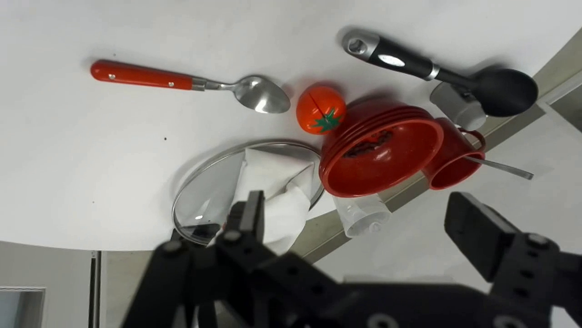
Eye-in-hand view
range to the tomato at [320, 111] (cm): 37.0
range to the grey shaker at [459, 106] (cm): 43.2
range to the stacked red bowls at [396, 164] (cm): 48.4
the tomato at [320, 111] grasp width (cm): 5.6
the stacked red bowls at [396, 164] width (cm): 14.8
